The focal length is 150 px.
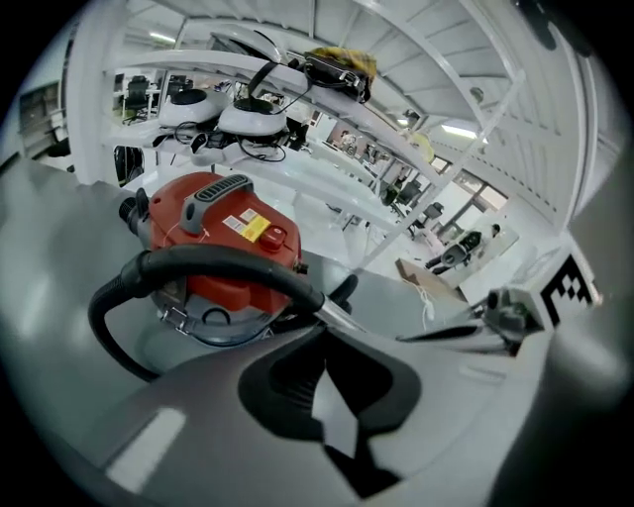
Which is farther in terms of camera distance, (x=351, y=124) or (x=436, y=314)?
(x=436, y=314)

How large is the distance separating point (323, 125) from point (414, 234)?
4.411m

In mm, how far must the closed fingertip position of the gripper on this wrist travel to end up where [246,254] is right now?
117

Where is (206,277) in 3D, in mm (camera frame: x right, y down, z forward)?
(-146, 32, 163)

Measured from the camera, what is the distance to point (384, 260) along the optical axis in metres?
1.980

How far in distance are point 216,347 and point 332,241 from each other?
1.102 metres

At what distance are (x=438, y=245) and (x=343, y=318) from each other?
4.449 meters

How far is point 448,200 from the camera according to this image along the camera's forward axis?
341.1 cm

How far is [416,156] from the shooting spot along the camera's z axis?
0.533 meters

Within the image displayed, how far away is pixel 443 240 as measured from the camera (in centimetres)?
344.1

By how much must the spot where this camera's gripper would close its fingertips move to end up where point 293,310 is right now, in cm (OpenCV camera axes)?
(-7.3, 8.4, 22.9)

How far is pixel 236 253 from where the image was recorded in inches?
6.07

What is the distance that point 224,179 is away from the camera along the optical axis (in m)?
0.186

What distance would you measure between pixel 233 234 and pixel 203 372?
18.5cm

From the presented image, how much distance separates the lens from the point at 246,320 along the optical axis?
21.0 centimetres

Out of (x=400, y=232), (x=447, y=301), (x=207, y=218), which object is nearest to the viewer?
(x=207, y=218)

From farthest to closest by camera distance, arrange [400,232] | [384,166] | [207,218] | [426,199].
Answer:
[384,166]
[400,232]
[426,199]
[207,218]

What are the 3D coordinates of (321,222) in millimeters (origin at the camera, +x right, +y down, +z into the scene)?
(5, -294, 1416)

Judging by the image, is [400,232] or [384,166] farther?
[384,166]

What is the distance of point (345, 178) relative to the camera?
1.033 metres

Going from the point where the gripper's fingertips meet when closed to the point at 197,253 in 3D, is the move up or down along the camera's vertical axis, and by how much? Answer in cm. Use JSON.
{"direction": "up", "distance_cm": 5.2}

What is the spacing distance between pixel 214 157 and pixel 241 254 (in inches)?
23.33

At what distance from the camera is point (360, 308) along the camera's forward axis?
779 mm

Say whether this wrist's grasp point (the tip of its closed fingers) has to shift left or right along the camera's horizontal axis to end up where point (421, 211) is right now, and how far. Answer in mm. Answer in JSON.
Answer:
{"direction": "right", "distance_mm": 560}

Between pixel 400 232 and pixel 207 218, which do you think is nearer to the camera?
pixel 207 218

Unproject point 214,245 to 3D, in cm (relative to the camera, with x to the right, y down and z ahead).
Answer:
(-11.9, -0.9, 14.7)

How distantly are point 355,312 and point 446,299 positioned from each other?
1.612 metres
